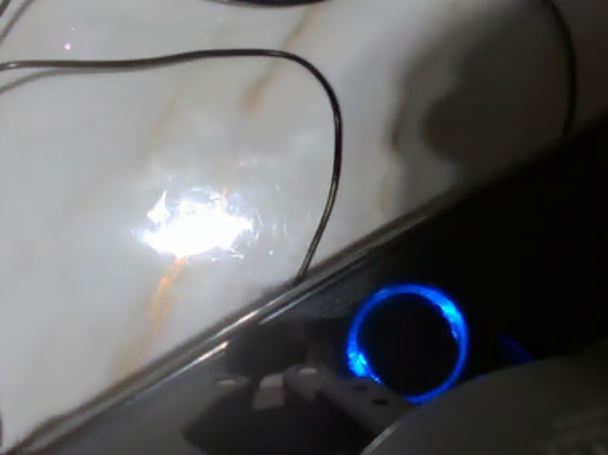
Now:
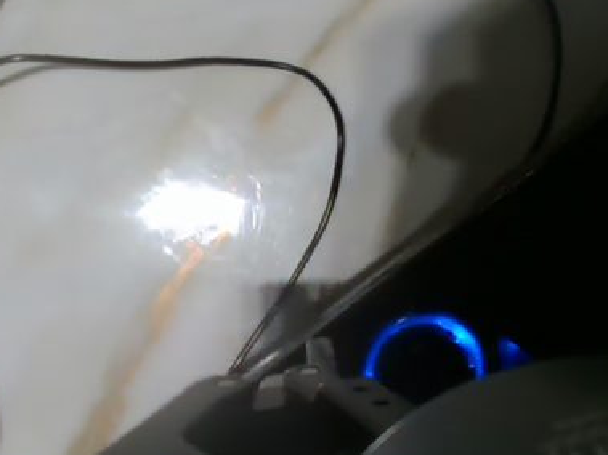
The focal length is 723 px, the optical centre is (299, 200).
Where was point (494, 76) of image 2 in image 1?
[476, 48]
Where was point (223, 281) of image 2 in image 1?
[221, 269]
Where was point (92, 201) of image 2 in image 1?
[86, 197]
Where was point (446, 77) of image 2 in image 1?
[428, 53]
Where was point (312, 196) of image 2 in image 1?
[303, 179]
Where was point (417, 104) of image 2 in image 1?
[401, 81]
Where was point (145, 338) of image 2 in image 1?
[146, 331]
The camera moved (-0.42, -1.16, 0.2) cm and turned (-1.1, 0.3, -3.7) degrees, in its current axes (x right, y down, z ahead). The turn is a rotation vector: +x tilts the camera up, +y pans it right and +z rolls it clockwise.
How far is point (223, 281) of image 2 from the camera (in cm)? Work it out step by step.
Same point in image 1: (221, 269)
Lens distortion: small
Corrected for the turn = (221, 269) rotated by (1.1, -0.3, 3.7) degrees = (213, 250)
Shift in y = 250 - 281 = -31 px
Pixels from centre = 250 - 200 = 50 px
Depth = (focal length * move down - pixels from centre * move ahead) / shift = (723 * (-1.16) - 50 * 0.2) / (-31) = (-838.68 - 10) / (-31) = -848.68 / (-31) = 27.4 cm
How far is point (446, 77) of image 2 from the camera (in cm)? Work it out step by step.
Same point in image 1: (428, 53)
Lens distortion: small
Corrected for the turn = (428, 53) rotated by (1.1, -0.3, 3.7) degrees = (434, 47)
Shift in y = 47 - 77 = -30 px
Pixels from centre = 47 - 200 = -153 px
Depth = (focal length * move down - pixels from centre * move ahead) / shift = (723 * (-1.16) - (-153) * 0.2) / (-30) = (-838.68 - (-30.6)) / (-30) = -808.08 / (-30) = 26.9 cm
